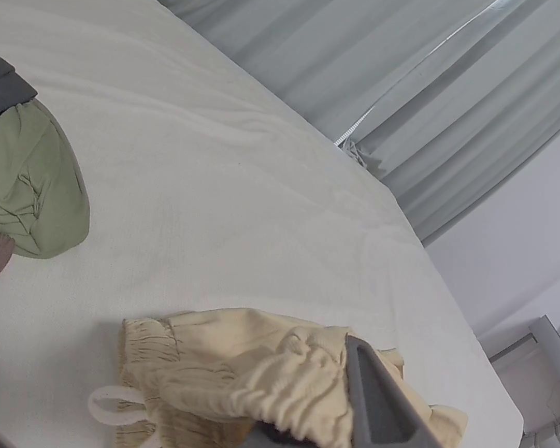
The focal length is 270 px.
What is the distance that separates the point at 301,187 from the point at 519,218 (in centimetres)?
198.9

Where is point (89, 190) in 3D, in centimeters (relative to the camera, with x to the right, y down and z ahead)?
(-19.5, -3.0, 25.0)

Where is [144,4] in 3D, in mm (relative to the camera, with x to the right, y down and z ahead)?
(-451, -652, 644)

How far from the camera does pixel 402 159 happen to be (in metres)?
1.450

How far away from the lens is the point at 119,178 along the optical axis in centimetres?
28.5

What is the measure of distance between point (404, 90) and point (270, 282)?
1.227m

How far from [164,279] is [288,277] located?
183mm

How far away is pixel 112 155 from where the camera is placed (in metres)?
0.294

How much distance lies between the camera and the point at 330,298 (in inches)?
16.67

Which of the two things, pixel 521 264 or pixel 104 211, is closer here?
pixel 104 211

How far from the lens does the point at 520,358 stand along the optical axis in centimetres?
161.5

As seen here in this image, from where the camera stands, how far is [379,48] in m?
0.973

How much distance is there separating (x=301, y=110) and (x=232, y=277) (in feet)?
3.511

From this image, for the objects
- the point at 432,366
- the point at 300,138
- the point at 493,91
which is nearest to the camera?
the point at 432,366

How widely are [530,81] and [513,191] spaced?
2.964ft

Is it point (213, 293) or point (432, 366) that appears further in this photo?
point (432, 366)

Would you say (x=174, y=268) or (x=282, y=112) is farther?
(x=282, y=112)

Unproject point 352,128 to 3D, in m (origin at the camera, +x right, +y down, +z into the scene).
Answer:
(0.361, -0.491, 1.285)

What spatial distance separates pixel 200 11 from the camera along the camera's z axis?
82.9cm

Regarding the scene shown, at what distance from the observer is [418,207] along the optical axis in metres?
1.731

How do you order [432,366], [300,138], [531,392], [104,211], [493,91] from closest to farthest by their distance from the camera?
1. [104,211]
2. [432,366]
3. [300,138]
4. [493,91]
5. [531,392]

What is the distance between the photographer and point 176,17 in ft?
2.573

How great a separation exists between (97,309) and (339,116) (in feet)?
4.155
